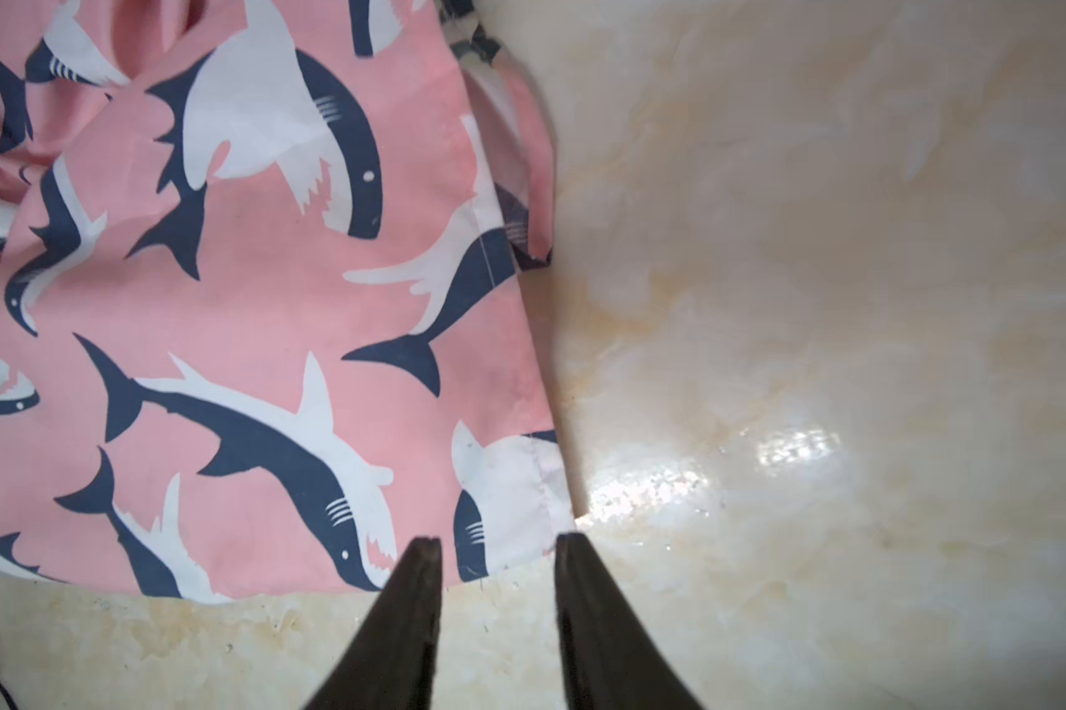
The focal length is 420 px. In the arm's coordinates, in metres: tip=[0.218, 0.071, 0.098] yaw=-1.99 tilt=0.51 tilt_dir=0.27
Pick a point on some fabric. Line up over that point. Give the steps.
Fabric: pixel (216, 387)
Spot straight below the gripper: (552, 464)
Offset right in the image ≈ -0.147 m
Offset up in the image ≈ 0.020 m
Image right, in the arm's axes = (cos(yaw), sin(yaw)) = (cos(-1.99), sin(-1.99)) = (-0.407, -0.913)
Image up, in the arm's axes = (-sin(yaw), cos(yaw)) = (0.913, -0.407)
Move = offset right × image right + offset up × image up = -0.147 × (-0.407, -0.913) + 0.020 × (0.913, -0.407) = (0.078, 0.126) m
Goal = tip + move = (0.218, 0.071) + (0.078, 0.126) = (0.296, 0.197) m
Length of the move = √(0.078² + 0.126²) = 0.148 m
Lined up to begin with (within 0.02 m)? 0.148 ≥ 0.02, so no
